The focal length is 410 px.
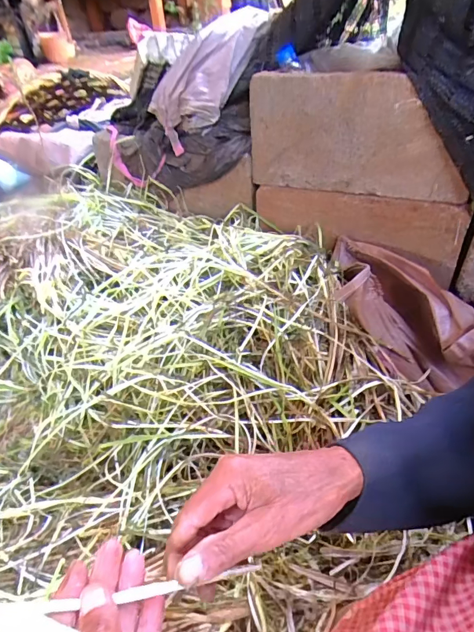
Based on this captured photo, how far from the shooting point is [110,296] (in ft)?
2.325

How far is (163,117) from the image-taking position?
82.2 centimetres

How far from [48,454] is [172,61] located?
77.6 centimetres

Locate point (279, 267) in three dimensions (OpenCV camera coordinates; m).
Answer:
(0.068, -0.078, 0.672)

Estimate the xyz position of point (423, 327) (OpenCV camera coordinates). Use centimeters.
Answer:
(34.3, 2.1, 76.1)

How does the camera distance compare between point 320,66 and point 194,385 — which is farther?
point 320,66

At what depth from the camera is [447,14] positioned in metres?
0.614

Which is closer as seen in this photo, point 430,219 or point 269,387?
point 269,387

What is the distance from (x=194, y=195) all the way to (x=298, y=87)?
1.000 ft

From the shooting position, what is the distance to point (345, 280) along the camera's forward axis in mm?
707

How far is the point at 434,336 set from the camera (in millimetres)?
761

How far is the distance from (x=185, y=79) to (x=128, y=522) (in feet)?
2.529

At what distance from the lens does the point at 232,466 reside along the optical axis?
0.910 ft

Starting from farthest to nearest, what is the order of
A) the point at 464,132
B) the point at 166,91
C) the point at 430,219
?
the point at 166,91, the point at 430,219, the point at 464,132

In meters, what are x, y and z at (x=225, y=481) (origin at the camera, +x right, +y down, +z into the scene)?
(-0.008, 0.109, 0.270)

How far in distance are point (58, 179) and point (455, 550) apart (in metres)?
1.049

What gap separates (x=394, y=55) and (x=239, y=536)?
0.738 metres

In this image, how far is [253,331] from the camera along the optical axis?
617mm

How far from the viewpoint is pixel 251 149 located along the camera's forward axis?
799mm

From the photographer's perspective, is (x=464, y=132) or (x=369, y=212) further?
(x=369, y=212)

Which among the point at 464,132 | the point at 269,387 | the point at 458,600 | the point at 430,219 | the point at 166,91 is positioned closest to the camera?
the point at 458,600

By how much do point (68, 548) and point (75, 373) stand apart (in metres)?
0.251

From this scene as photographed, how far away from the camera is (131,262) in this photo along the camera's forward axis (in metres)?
0.776
